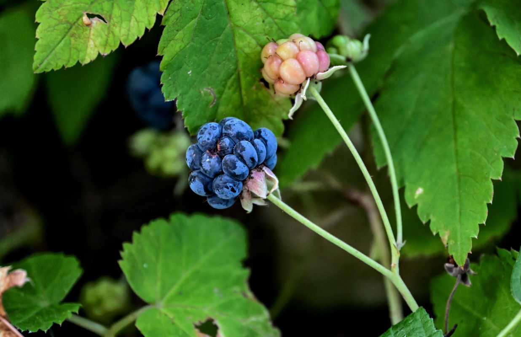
Query: Estimate how far from the lens the small green bud near (349,48) is.
Result: It's about 11.2 centimetres away.
Query: What's the end-to-end length of the berry sepal near (312,83)?
Result: Looks like 1.2 centimetres.
Query: Work out how long the thin stem near (366,175) is.
Result: It's about 3.2 centimetres long.
Query: What would a ruler say the green stem near (385,150) is, lengthwise?
Result: It measures roughly 3.3 centimetres.
Query: I'd like to know the width of the ripe dark blue blackberry near (227,159).
Result: 1.4 centimetres or so.
Query: How far is the green stem near (385,150) from me, looking through this camera?
Result: The camera is 11.4 centimetres from the green stem near (385,150).
